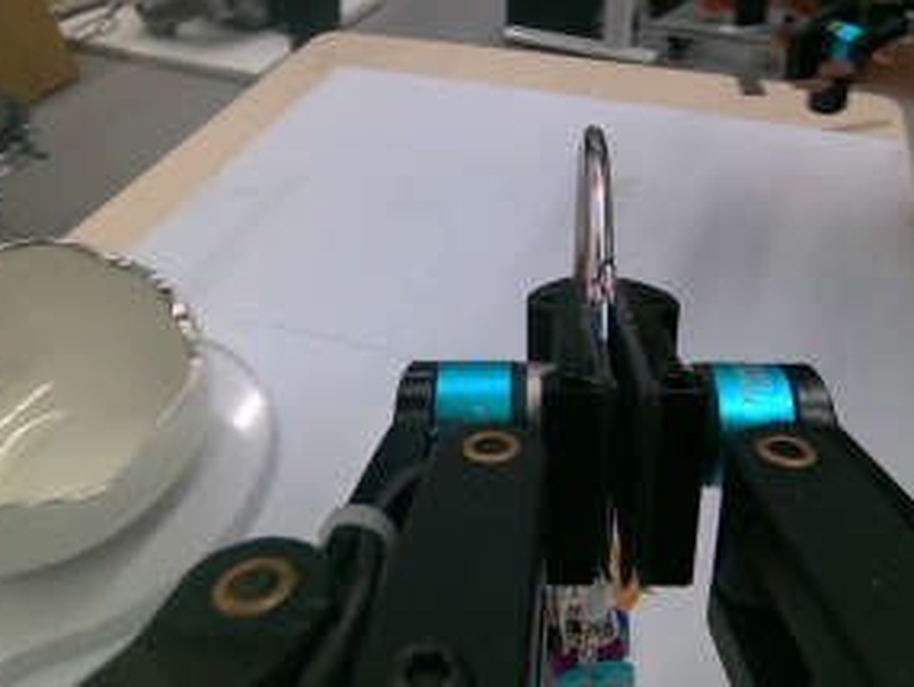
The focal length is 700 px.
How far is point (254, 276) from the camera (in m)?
0.436
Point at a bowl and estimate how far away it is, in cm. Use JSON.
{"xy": [30, 407], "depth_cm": 30.6}
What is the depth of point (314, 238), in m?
0.465
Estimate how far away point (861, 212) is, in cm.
48.9
